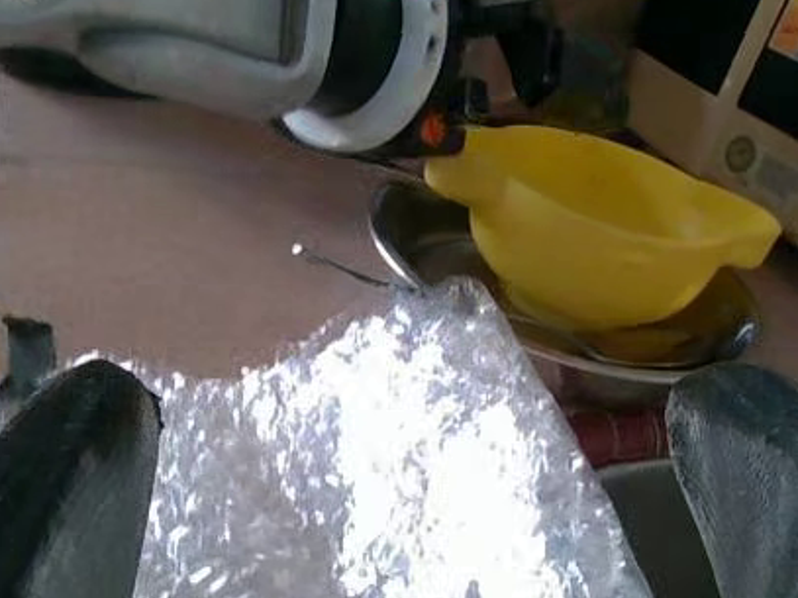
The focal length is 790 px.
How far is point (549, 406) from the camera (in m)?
0.215
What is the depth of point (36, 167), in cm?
35.1
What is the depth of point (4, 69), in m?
0.434
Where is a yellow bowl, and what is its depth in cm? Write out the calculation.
Pixel: (602, 236)
Opposite edges: (425, 169), (707, 282)
Apparent span = √((707 - 425)² + (282 - 169)²) = 304 px
Actual span ≈ 11.5 cm
Distance from the camera = focal length · actual span / apparent span = 790 · 11.5 / 304 = 29.9 cm
